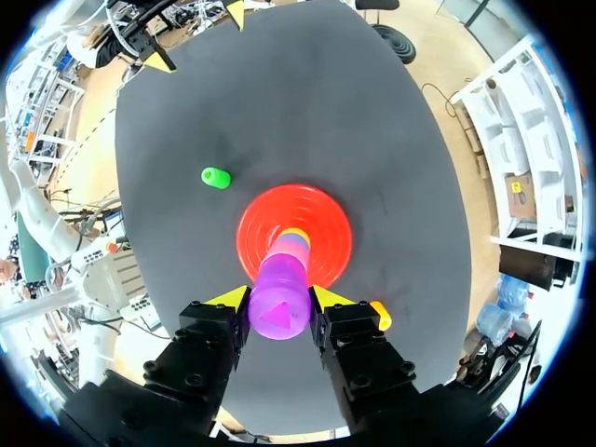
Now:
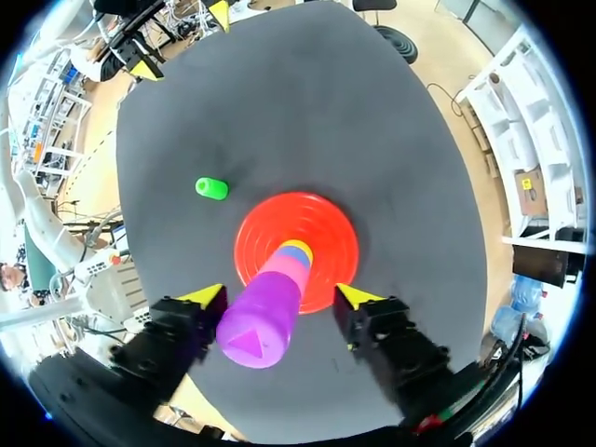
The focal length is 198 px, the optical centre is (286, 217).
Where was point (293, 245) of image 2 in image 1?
[294, 232]
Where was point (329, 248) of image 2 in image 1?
[325, 236]
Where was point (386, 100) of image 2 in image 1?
[384, 101]
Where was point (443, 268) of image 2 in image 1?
[430, 260]
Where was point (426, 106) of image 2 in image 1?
[421, 109]
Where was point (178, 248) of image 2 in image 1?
[179, 235]
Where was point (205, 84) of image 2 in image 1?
[208, 75]
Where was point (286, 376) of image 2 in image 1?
[282, 360]
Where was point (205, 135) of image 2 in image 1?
[208, 126]
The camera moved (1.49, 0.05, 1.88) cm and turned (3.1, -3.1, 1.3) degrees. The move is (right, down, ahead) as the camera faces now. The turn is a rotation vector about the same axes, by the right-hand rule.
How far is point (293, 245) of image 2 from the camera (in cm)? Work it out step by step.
In image 1: (294, 232)
Lens distortion: small
Without the rotation = (294, 232) rotated by (-3.1, 3.1, -1.3) degrees = (305, 243)
Shift in x = 305 - 293 = 12 px
Pixels from centre = 305 - 286 = 19 px
Depth = (focal length × move right - pixels from centre × move ahead) / shift = (198 × 1.49 - 19 × 1.88) / 12 = (295.02 - 35.72) / 12 = 259.3 / 12 = 21.6 cm
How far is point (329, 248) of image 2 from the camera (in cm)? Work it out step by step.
In image 1: (325, 236)
Lens distortion: small
Without the rotation = (325, 236) rotated by (-3.1, 3.1, -1.3) degrees = (337, 246)
Shift in x = 337 - 329 = 8 px, too small to triangulate
Estimated depth ≈ 24.3 cm
